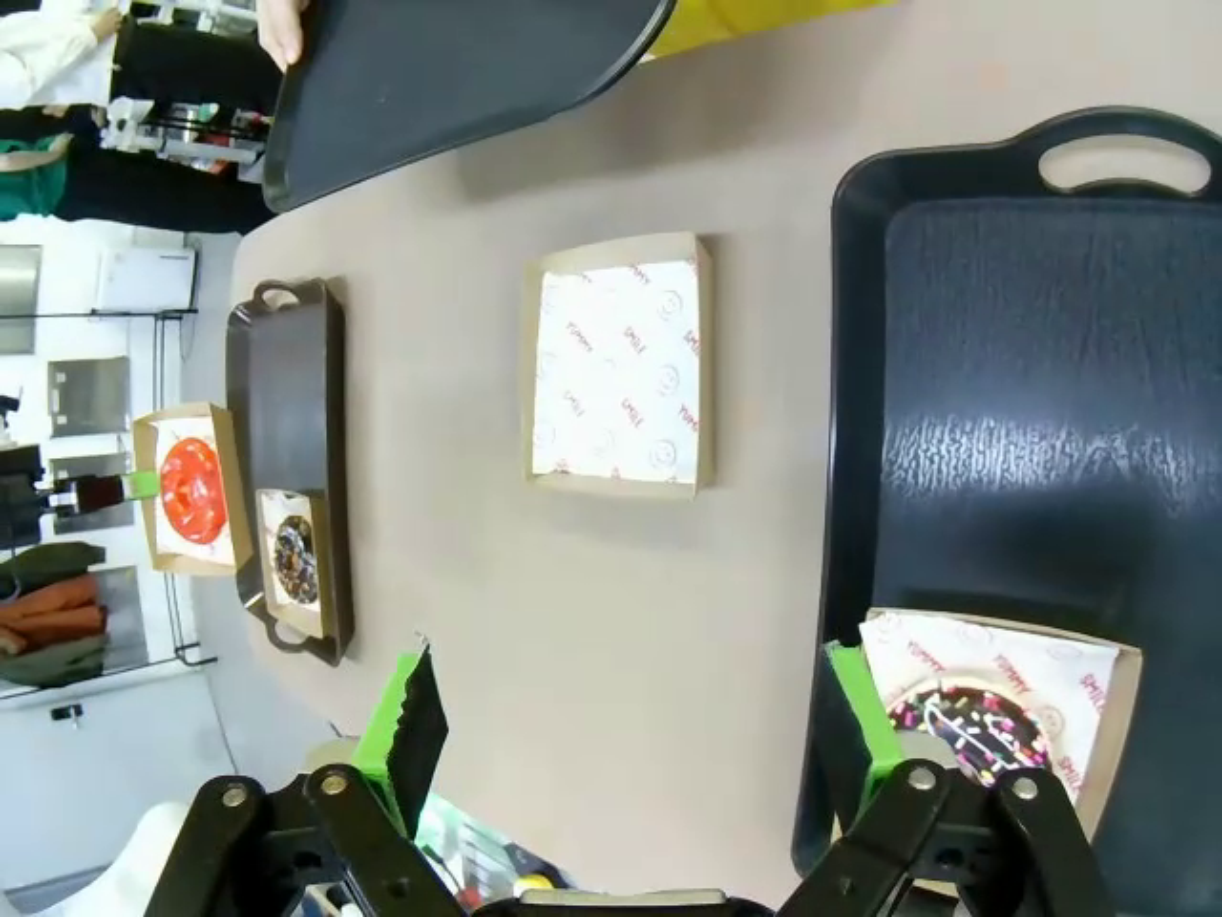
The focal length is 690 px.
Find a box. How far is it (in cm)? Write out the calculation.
Pixel: (617, 339)
Opposite edges: (617, 241), (617, 493)
Size in the image = 493 - 241 = 252 px
Physical size ~ 15.4 cm
Distance = focal length * physical size / size in the image = 690 * 15.4 / 252 = 42.2 cm
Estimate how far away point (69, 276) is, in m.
2.892
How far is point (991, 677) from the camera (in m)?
0.268
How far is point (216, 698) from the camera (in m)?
3.549
